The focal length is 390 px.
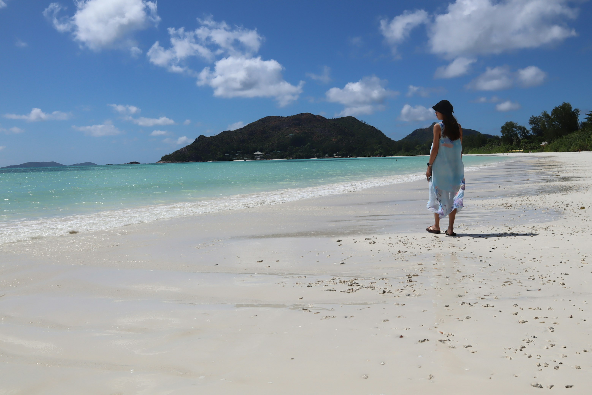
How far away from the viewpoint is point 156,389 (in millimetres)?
2230

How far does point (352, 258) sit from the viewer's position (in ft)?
16.4

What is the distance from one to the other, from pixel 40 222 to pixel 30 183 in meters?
26.1

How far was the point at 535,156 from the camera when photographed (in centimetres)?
6023

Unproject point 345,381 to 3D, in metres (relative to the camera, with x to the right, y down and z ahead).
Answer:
(0.27, 1.00, 2.16)

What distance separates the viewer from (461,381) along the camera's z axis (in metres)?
2.05

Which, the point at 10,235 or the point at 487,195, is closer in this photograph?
the point at 10,235

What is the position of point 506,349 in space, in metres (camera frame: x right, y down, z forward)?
(1.29, 0.93, 2.34)

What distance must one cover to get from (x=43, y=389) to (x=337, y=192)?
549 inches

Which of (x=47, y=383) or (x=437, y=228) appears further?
(x=437, y=228)

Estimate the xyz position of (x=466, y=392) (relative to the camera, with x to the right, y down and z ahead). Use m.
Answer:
(0.86, 0.98, 1.95)

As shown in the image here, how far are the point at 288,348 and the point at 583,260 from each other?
352 centimetres

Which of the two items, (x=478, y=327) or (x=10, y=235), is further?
(x=10, y=235)

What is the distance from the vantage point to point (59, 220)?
989 cm

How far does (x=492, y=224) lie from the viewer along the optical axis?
682 cm

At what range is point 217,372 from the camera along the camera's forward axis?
2.36 meters

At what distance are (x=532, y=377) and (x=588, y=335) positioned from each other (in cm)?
75

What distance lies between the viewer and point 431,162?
6.42 meters

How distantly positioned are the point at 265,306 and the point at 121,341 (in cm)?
112

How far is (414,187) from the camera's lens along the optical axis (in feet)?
52.5

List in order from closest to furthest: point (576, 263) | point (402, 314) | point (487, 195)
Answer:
point (402, 314)
point (576, 263)
point (487, 195)

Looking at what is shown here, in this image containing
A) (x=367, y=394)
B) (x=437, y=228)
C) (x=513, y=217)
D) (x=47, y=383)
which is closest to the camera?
(x=367, y=394)

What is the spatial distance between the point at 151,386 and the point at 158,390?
7 cm
